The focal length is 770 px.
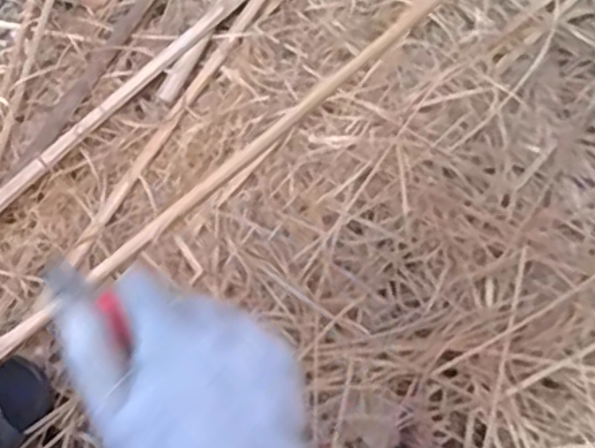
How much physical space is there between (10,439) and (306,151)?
17.40 inches

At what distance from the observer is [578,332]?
0.856 m

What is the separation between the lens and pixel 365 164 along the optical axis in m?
0.878

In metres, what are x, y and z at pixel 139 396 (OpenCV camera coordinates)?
(-0.081, 0.087, 0.392)

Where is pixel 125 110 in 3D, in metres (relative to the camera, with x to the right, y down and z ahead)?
(-0.209, -0.137, 0.916)

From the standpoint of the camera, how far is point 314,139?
910 mm

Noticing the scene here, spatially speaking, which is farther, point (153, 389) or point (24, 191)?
point (24, 191)

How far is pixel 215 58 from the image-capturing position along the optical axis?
954 millimetres

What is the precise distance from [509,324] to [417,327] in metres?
0.088

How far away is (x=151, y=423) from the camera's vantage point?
0.390m

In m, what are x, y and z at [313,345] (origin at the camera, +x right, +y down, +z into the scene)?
(0.012, 0.118, 0.797)

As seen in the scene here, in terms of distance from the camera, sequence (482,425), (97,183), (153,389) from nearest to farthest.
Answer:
(153,389), (482,425), (97,183)

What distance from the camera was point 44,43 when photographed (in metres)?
0.980

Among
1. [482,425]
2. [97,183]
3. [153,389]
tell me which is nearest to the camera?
[153,389]

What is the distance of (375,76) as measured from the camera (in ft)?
3.103

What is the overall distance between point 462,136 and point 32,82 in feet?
1.721

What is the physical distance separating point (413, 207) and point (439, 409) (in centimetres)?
20.4

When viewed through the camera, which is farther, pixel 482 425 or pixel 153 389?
pixel 482 425

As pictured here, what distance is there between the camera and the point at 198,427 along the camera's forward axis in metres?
0.391

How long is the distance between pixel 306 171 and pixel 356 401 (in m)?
0.259

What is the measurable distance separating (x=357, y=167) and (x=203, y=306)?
1.606ft

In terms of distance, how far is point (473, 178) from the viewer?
0.918 metres
